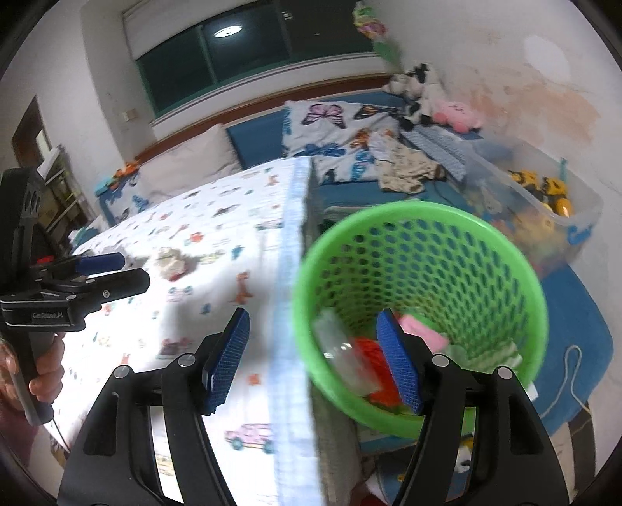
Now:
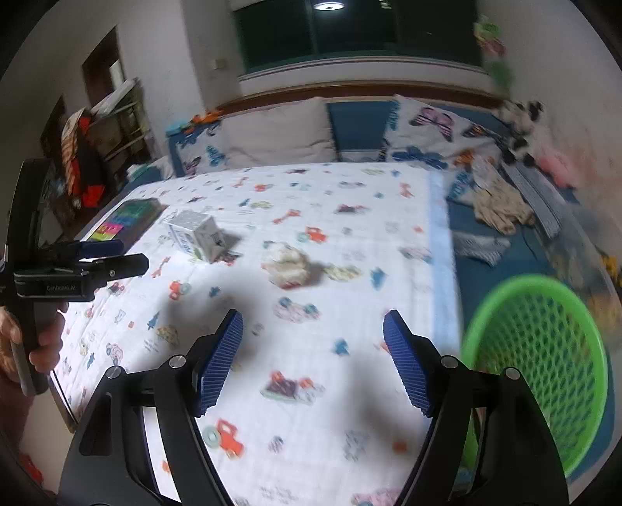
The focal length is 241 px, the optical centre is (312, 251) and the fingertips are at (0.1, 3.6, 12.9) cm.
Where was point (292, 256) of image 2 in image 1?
[165, 252]
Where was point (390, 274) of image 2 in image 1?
[247, 246]
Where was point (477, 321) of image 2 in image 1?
[311, 256]
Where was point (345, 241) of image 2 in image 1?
[217, 234]
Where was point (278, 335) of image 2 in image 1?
[167, 314]
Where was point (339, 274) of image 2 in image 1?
[209, 258]
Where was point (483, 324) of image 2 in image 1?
[317, 257]
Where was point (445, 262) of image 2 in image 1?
[294, 222]
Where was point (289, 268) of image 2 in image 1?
[168, 262]
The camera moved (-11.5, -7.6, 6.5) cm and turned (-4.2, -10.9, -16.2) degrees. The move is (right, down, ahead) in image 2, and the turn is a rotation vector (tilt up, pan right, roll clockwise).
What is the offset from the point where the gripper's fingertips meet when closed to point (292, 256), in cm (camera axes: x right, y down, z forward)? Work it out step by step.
In image 1: (165, 252)
Lens distortion: too large to triangulate
Depth by eye ~ 26.2 cm
Right of the camera = (x - centre x) * depth / focal length = (292 - 312) * 26.2 / 241 = -2.2 cm
Down from the camera = (y - centre y) * depth / focal length = (256 - 251) * 26.2 / 241 = 0.5 cm
Offset = (right, down, depth) - fingertips = (-2.2, 0.5, 26.2) - (0.1, 3.6, 12.9) = (-2.3, -3.1, 13.3) cm
Between the fingers? no
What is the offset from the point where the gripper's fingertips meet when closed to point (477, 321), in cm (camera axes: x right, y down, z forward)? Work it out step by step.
In image 1: (311, 256)
Lens distortion: too large to triangulate
Depth by eye ~ 18.7 cm
Right of the camera ~ 16.1 cm
Down from the camera ~ 6.9 cm
Offset = (right, down, depth) - fingertips = (16.1, 6.9, 18.7) - (0.1, 3.6, 12.9) = (16.0, 3.3, 5.8) cm
Between the fingers? no
